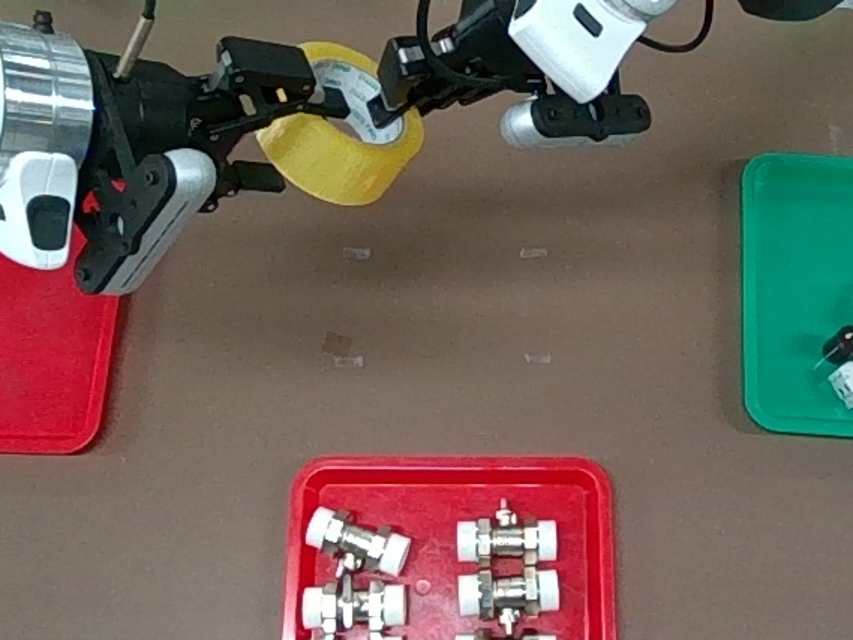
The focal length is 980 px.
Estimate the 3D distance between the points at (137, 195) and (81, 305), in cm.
66.5
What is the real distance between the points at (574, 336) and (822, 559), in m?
0.355
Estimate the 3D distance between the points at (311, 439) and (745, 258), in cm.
53.5
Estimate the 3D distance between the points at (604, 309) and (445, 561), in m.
0.335
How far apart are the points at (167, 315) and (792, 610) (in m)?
0.758
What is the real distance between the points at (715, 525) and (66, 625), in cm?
68.7
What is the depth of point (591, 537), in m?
1.028
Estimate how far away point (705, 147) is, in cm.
119.2
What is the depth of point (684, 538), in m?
1.041
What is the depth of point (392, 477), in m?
1.048
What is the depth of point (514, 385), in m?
1.098
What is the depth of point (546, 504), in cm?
105.2
